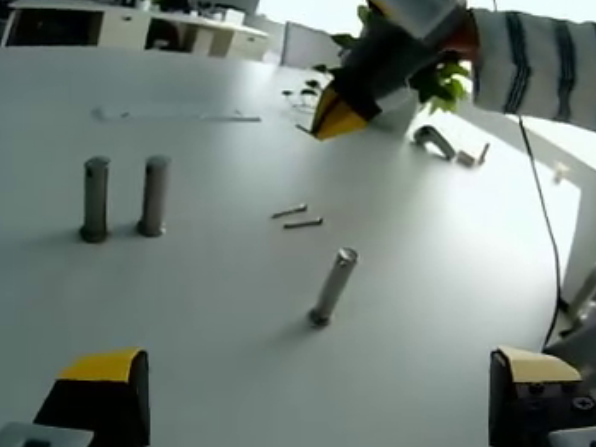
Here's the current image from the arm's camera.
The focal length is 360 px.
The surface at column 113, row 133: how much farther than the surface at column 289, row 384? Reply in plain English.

20.8cm farther.

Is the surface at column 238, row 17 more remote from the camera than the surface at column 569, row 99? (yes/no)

Yes.

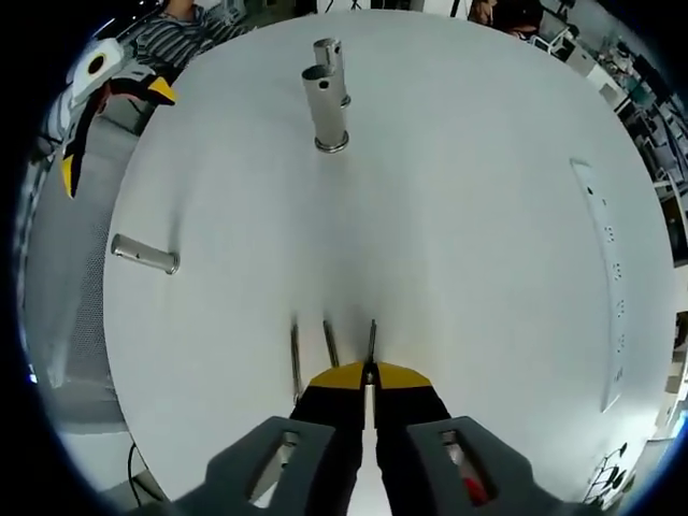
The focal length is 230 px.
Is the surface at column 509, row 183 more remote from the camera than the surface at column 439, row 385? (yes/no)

Yes.

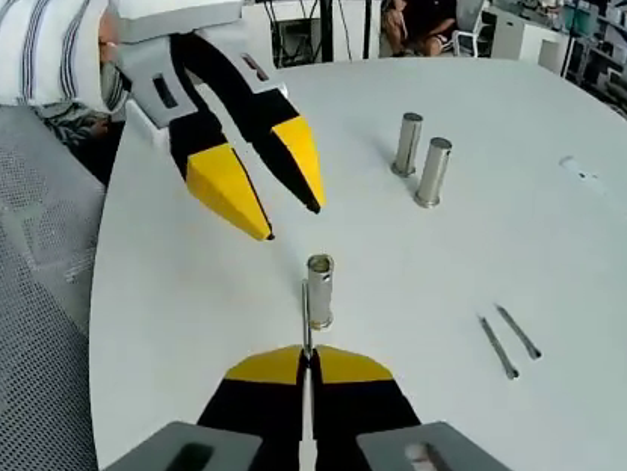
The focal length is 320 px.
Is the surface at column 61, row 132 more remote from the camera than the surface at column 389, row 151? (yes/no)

Yes.

